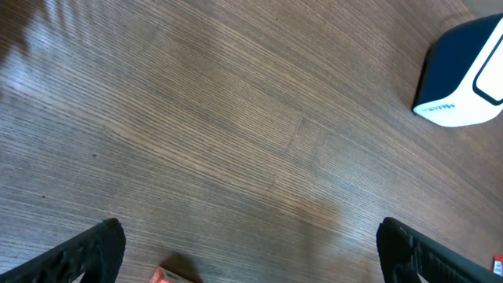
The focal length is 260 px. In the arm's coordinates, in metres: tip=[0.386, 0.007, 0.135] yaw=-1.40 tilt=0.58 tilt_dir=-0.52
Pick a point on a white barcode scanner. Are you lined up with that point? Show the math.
White barcode scanner: at (458, 101)
Spot straight below the gripper: (188, 175)
Offset right in the picture: about 0.299 m
Offset up in the picture: about 0.078 m
Picture right, in the arm's axes = (cos(yaw), sin(yaw)) = (cos(-1.40), sin(-1.40)) = (0.170, -0.985)
Picture up, in the arm's axes = (-sin(yaw), cos(yaw)) = (0.985, 0.170)
Move = offset right * picture right + offset up * picture up = 0.299 * (0.170, -0.985) + 0.078 * (0.985, 0.170) = (0.128, -0.281) m
Target = tip + move = (0.386, 0.007) + (0.128, -0.281) = (0.514, -0.274) m
Length of the move = sqrt(0.128^2 + (-0.281)^2) = 0.309 m
Lined up (within 0.02 m)? 0.309 >= 0.02, so no
